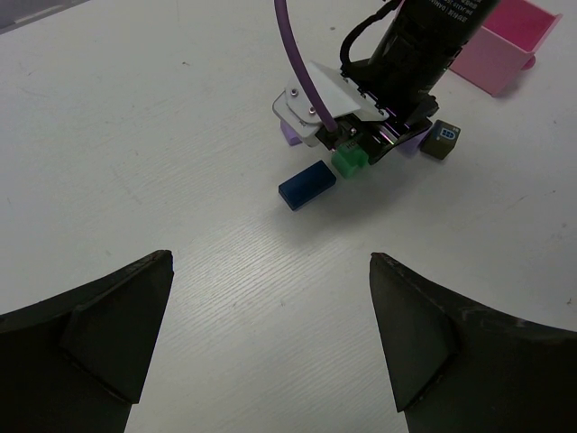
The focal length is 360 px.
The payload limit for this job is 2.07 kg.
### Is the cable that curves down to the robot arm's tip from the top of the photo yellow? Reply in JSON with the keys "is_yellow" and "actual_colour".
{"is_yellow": false, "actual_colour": "purple"}

### Okay so which is closer to the fingers, the pink tray at (505, 44) or the blue block at (306, 184)?
blue block

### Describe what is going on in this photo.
A dark robot arm with a purple cable reaches down over a group of small blocks on a pale, scuffed tabletop. A pink container sits behind it at the upper right. Two dark gripper fingers stick into view from the bottom corners, with nothing between them but bare table.

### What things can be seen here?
A robot arm with a purple cable, several small coloured blocks, a pink container, a pale tabletop and two dark gripper fingers.

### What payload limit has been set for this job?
2.07 kg

